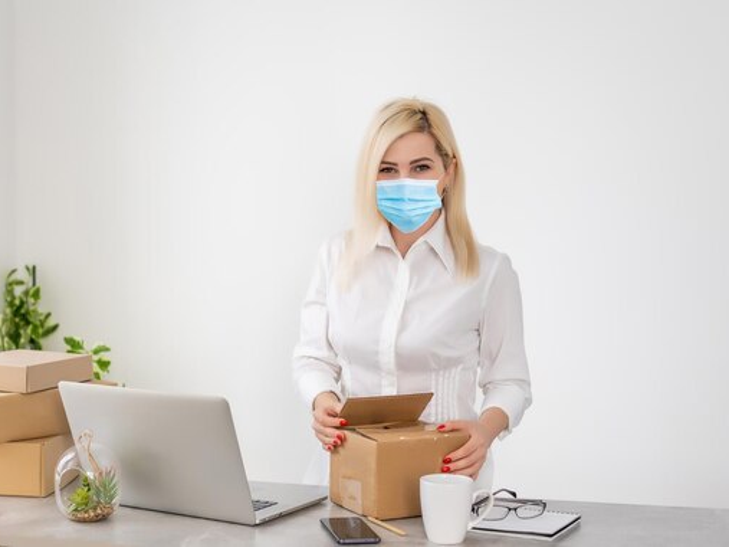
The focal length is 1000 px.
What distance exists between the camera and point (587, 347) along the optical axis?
3.25 m

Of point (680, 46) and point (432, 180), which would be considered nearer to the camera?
point (432, 180)

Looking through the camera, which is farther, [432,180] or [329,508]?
[432,180]

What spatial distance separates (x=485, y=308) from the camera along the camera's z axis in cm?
240

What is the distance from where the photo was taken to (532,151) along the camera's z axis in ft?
10.7

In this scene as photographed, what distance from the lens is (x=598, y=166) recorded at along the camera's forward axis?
323cm

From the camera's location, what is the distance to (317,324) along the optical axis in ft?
8.10

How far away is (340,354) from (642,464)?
4.20 feet

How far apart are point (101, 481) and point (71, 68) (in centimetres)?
220

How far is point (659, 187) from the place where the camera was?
125 inches

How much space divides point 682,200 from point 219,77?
1.62 metres

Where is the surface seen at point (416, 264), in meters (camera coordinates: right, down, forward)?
(0.12, -0.02, 2.43)

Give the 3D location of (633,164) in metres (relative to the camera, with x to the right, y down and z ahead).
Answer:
(0.85, -0.34, 3.20)

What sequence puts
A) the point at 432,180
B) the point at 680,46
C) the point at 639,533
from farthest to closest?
the point at 680,46
the point at 432,180
the point at 639,533

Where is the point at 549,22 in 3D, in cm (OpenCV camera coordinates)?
(60, -81, 324)

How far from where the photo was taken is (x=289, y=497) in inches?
78.9

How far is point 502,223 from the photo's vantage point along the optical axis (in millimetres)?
3308

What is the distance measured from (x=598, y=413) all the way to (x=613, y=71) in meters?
1.09

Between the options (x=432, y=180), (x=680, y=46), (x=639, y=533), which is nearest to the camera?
(x=639, y=533)

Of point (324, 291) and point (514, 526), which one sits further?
point (324, 291)

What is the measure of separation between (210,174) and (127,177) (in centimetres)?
32

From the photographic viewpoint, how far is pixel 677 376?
3189 millimetres

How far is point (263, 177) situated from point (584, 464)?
1447 mm
